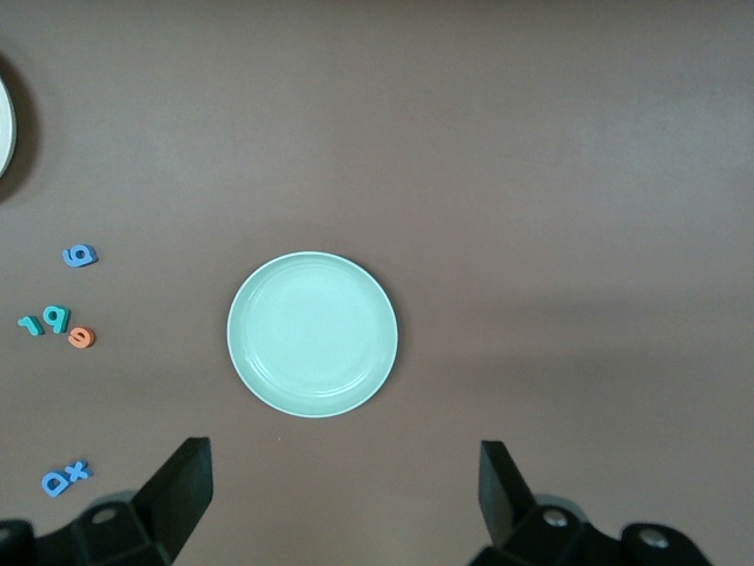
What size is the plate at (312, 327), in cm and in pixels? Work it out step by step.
Physical span ≈ 19.9 cm
Edge pixels: (227, 334), (397, 334)
Span in pixels = 397 - 227 = 170 px
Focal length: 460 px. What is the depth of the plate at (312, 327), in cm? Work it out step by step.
Depth = focal length × physical span / span in pixels = 460 × 19.9 / 170 = 53.8 cm
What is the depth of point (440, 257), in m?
0.54
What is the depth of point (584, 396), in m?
0.56
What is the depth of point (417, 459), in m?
0.58
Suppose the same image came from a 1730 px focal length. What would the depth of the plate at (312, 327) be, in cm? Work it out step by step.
Depth = focal length × physical span / span in pixels = 1730 × 19.9 / 170 = 202.5 cm
